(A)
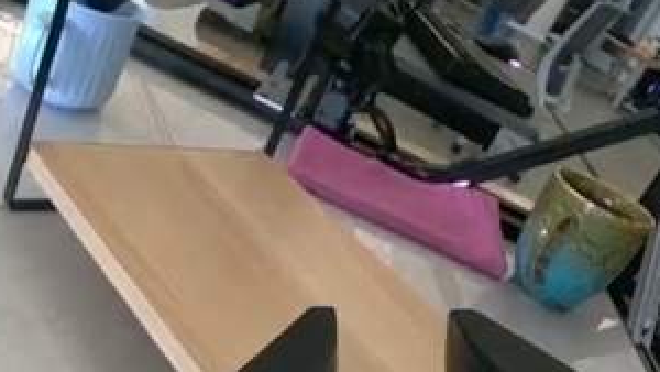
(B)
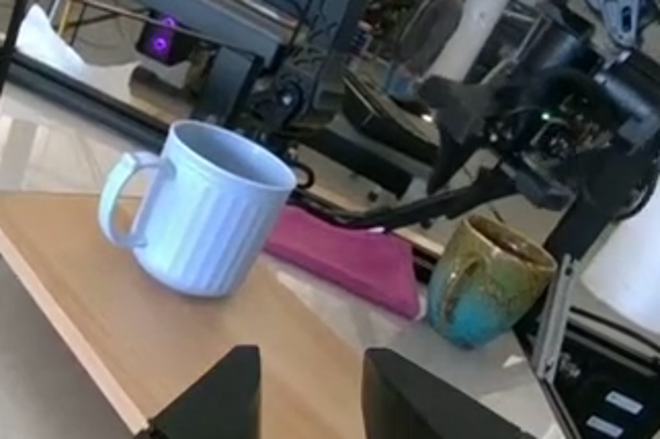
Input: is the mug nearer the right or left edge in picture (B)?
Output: left
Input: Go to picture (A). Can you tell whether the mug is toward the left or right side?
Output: right
